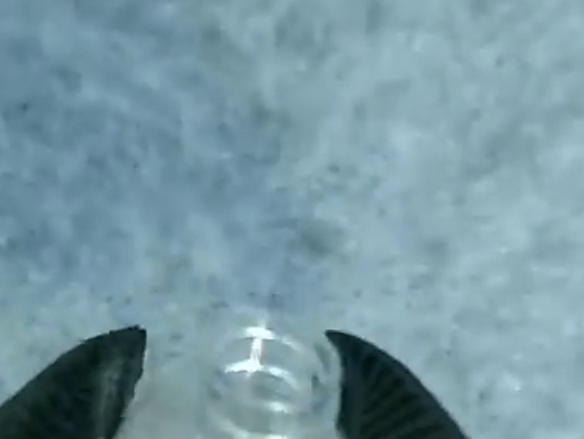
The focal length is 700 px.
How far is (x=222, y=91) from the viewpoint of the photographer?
114 mm

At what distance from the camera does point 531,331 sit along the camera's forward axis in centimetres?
13.6

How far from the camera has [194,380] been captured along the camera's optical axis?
13.1 cm

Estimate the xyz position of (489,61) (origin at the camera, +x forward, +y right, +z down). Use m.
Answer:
(0.115, 0.031, -0.025)

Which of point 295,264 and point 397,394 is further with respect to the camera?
point 295,264

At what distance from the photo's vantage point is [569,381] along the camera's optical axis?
141mm

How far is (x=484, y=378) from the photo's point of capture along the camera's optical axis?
14.0cm

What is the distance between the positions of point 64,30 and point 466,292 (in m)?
0.083

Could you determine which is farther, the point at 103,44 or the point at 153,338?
the point at 153,338

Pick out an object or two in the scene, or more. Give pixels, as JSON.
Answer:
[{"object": "clear bottle", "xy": [256, 406]}]

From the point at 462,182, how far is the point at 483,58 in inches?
0.82

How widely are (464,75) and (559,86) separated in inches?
0.60

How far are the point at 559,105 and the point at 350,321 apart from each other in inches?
2.03

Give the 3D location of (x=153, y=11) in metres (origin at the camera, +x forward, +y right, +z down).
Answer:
(0.108, -0.021, -0.032)

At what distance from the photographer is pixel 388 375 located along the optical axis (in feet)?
0.360

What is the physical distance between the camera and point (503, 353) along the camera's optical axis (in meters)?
0.138

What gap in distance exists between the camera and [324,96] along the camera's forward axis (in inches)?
4.54
